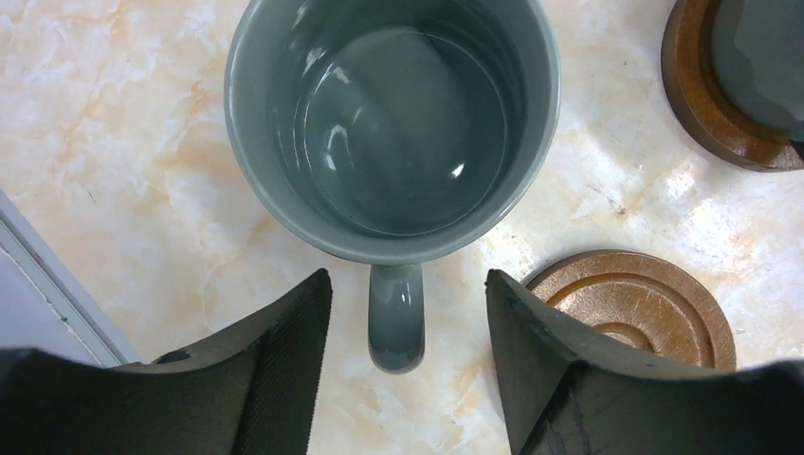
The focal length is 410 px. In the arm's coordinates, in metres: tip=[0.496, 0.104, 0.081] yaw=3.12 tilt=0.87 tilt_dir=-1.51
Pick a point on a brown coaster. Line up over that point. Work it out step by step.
Brown coaster: at (624, 291)
Going straight down, the gripper lands at: (408, 280)
Error right in the picture: about 0.096 m
Error up in the picture: about -0.011 m
Picture right, in the arm's axes = (cos(yaw), sin(yaw)) = (cos(3.12), sin(3.12)) = (-1.000, 0.022)
Picture up, in the arm's axes = (-sin(yaw), cos(yaw)) = (-0.022, -1.000)
Move = error right * picture right + error up * picture up = 0.096 * (-1.000, 0.022) + (-0.011) * (-0.022, -1.000) = (-0.096, 0.013) m
Goal = tip + move = (0.496, 0.104) + (-0.096, 0.013) = (0.400, 0.117) m
Length of the move = sqrt((-0.096)^2 + 0.013^2) = 0.097 m
Lined up to begin with (within 0.02 m)? 0.097 >= 0.02, so no
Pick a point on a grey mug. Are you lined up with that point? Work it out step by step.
Grey mug: at (392, 94)
Going straight down, the gripper lands at: (408, 280)
Error right in the picture: about -0.012 m
Error up in the picture: about 0.079 m
Picture right, in the arm's axes = (cos(yaw), sin(yaw)) = (cos(3.12), sin(3.12)) = (-1.000, 0.022)
Picture up, in the arm's axes = (-sin(yaw), cos(yaw)) = (-0.022, -1.000)
Move = error right * picture right + error up * picture up = -0.012 * (-1.000, 0.022) + 0.079 * (-0.022, -1.000) = (0.010, -0.079) m
Goal = tip + move = (0.496, 0.104) + (0.010, -0.079) = (0.506, 0.025) m
Length of the move = sqrt(0.010^2 + (-0.079)^2) = 0.080 m
Lined up (within 0.02 m)? 0.080 >= 0.02, so no
